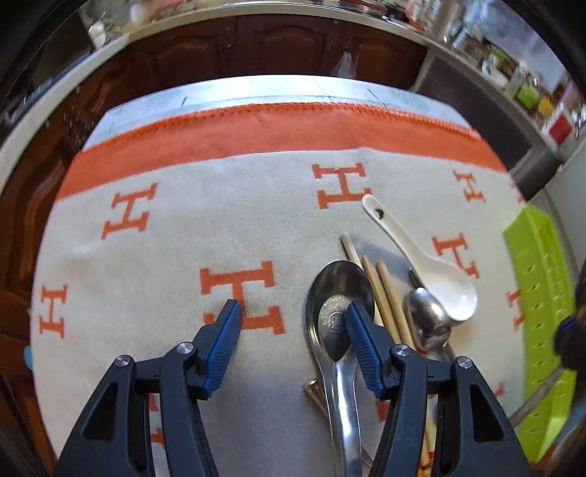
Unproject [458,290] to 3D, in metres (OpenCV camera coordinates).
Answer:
(0.126, 0.031, 0.134)

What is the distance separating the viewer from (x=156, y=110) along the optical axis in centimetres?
21.0

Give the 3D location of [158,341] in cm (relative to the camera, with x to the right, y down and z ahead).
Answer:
(-8.0, 5.5, 11.0)

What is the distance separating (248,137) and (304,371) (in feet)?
0.625

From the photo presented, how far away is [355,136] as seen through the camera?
20.0 centimetres

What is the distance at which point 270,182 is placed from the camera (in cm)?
16.4

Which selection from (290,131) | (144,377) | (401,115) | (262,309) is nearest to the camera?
(144,377)

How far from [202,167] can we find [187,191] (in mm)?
26

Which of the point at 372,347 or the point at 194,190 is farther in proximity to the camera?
the point at 194,190

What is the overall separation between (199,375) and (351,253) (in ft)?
0.367

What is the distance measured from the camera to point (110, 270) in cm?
12.3

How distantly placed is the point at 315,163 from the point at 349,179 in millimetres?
31

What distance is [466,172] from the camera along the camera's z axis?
209 millimetres

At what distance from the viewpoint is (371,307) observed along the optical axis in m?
0.123

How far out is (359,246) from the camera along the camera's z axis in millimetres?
149

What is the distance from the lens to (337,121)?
20.9 centimetres

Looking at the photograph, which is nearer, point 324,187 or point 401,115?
point 324,187

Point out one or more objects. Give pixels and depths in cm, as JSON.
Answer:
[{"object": "white ceramic spoon", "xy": [439, 275], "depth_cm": 13.7}, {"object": "steel ladle-like spoon", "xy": [339, 311], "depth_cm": 11.8}, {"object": "small steel spoon", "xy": [426, 319], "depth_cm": 12.5}]
